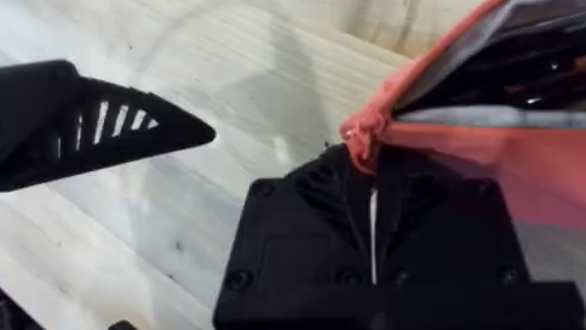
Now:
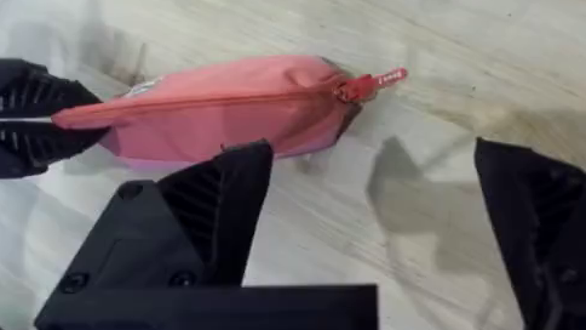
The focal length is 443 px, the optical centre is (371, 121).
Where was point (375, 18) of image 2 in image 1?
out of view
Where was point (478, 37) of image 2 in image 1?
out of view
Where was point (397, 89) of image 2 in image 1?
out of view
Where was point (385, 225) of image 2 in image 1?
out of view
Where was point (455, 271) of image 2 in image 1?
out of view
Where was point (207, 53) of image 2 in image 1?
out of view
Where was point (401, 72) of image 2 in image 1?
out of view
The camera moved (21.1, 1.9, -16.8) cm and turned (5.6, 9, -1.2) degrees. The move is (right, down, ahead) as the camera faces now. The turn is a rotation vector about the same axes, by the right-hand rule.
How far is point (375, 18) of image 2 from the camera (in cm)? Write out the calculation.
In image 1: out of view, so can't triangulate
Depth by eye ≈ 37.8 cm
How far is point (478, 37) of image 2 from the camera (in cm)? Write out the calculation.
In image 1: out of view, so can't triangulate
Depth by eye ≈ 35.6 cm
